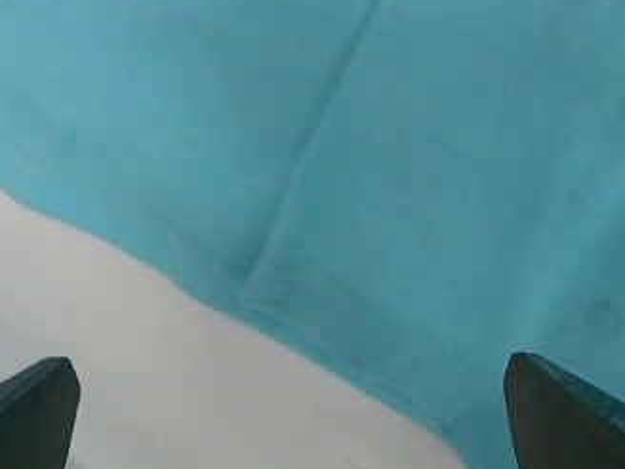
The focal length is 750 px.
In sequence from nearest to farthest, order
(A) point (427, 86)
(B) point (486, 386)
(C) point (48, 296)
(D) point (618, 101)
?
1. (D) point (618, 101)
2. (A) point (427, 86)
3. (B) point (486, 386)
4. (C) point (48, 296)

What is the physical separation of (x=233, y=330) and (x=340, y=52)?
10.0 centimetres

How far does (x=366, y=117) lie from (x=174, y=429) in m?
0.149

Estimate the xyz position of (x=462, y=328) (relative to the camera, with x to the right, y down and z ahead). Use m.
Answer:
(0.040, 0.025, 0.204)

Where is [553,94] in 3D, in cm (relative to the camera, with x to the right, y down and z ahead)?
(5.4, -3.2, 17.2)

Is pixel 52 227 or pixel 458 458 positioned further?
pixel 52 227

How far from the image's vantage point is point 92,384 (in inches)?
11.58

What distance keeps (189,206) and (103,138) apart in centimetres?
3.8

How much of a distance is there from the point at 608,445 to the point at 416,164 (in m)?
0.105

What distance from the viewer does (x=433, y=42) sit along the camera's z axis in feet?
0.598

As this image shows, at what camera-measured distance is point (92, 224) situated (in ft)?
0.855

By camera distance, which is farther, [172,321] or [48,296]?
[48,296]

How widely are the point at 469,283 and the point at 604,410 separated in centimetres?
8.9

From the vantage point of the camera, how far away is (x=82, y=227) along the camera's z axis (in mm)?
264

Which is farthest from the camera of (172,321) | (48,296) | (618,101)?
(48,296)

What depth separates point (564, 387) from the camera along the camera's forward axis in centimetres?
12.2

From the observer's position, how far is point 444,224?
0.196 meters

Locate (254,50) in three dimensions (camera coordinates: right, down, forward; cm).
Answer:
(-1.6, -5.1, 20.7)

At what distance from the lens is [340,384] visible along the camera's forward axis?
234 mm

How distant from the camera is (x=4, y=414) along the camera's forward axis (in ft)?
0.369

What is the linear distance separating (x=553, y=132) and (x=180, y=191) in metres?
0.116

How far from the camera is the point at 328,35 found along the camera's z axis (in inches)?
7.68
